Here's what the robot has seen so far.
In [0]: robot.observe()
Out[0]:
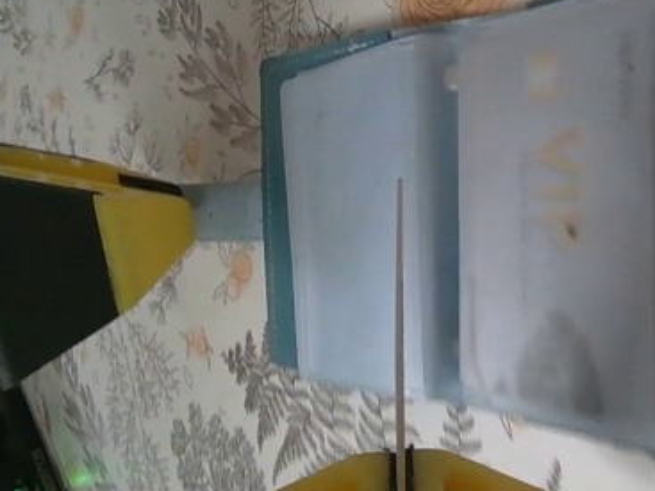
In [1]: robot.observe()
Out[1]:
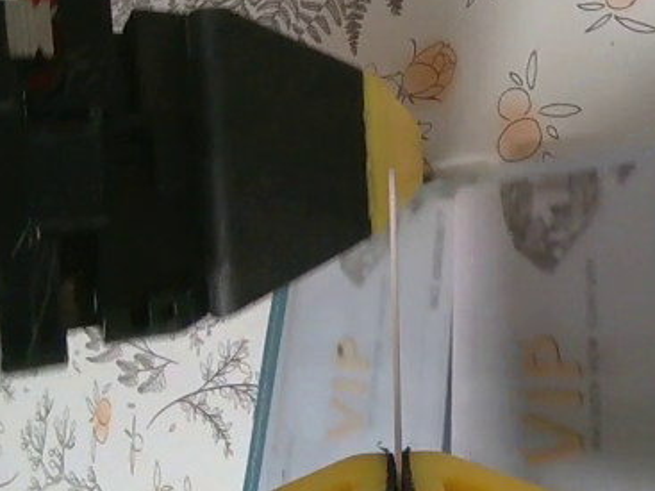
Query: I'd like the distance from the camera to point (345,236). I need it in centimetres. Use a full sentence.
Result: Point (345,236) lies at roughly 14.7 cm from the camera.
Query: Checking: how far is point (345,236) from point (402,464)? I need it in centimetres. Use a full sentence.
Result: The straight-line distance between point (345,236) and point (402,464) is 6.9 cm.
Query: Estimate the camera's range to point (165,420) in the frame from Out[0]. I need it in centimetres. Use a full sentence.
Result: The camera's distance to point (165,420) in the frame from Out[0] comes out to 31.2 cm.
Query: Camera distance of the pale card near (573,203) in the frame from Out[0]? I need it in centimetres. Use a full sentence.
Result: The pale card near (573,203) in the frame from Out[0] sits 15.0 cm from the camera.
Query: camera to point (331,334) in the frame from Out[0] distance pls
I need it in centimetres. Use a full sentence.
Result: Along the camera's viewing axis, point (331,334) in the frame from Out[0] is 20.6 cm out.
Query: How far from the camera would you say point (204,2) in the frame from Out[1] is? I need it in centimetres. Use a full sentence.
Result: The range from the camera to point (204,2) in the frame from Out[1] is 29.0 cm.
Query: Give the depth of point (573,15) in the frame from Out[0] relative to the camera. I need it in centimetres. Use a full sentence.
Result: From the lens, point (573,15) in the frame from Out[0] is about 14.8 cm away.
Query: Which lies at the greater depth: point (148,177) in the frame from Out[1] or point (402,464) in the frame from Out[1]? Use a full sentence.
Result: Of point (148,177) in the frame from Out[1] and point (402,464) in the frame from Out[1], the one sitting further away is point (148,177) in the frame from Out[1].
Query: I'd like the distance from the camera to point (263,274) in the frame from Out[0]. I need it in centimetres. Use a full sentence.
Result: The distance between the lens and point (263,274) in the frame from Out[0] is 25.7 cm.
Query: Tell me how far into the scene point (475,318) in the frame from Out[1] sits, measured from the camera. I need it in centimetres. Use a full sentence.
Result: Along the camera's viewing axis, point (475,318) in the frame from Out[1] is 16.2 cm out.
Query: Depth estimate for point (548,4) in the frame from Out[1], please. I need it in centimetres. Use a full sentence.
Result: The camera is separated from point (548,4) in the frame from Out[1] by 17.2 cm.
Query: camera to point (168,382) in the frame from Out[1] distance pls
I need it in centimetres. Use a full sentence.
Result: The camera sees point (168,382) in the frame from Out[1] at a depth of 26.7 cm.
